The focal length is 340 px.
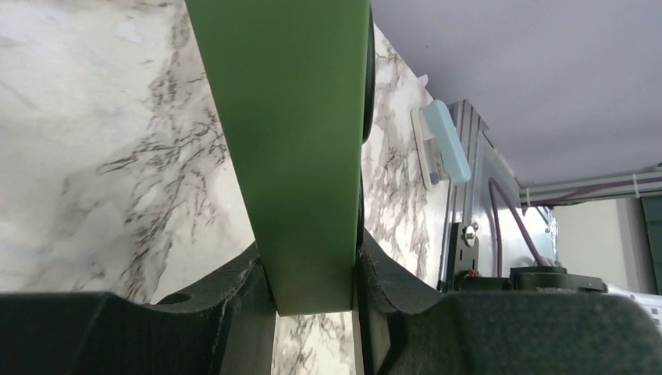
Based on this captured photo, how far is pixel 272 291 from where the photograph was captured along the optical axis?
0.120m

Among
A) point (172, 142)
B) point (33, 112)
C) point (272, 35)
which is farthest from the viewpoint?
point (172, 142)

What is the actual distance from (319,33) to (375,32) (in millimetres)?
363

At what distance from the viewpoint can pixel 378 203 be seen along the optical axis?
0.349 metres

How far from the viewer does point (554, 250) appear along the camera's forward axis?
842mm

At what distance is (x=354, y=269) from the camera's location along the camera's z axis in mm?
117

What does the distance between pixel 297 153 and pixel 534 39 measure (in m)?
0.467

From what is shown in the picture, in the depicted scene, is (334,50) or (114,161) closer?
(334,50)

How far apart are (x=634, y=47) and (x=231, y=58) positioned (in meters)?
0.532

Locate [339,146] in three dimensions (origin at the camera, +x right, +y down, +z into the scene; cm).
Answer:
(0.1, -1.1, 8.6)

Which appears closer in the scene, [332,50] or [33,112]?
[332,50]

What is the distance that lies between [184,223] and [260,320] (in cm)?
12.7

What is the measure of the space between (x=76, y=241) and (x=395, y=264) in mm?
160

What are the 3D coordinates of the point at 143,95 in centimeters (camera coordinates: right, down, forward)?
(-11.3, -5.7, 19.8)

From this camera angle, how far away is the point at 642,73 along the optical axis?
43.4cm

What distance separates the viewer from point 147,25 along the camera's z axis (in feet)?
0.672

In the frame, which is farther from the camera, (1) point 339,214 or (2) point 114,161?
(2) point 114,161

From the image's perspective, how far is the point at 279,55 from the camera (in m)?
0.070

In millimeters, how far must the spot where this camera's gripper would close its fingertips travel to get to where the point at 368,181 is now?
198

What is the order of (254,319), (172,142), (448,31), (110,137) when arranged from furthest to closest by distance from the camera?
(448,31) > (172,142) > (110,137) > (254,319)

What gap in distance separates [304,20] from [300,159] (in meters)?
0.033

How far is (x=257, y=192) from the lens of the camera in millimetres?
94

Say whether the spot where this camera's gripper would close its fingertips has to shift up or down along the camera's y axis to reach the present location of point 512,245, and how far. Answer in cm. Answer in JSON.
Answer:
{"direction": "down", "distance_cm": 8.1}

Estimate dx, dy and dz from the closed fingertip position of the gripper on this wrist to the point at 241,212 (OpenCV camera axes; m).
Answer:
(-0.057, -0.004, 0.085)

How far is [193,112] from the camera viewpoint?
0.219 meters

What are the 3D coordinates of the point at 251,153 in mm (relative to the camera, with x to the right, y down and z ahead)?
(-21, -10, 86)

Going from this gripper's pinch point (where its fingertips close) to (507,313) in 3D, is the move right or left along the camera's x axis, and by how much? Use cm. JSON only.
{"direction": "right", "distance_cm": 2.5}
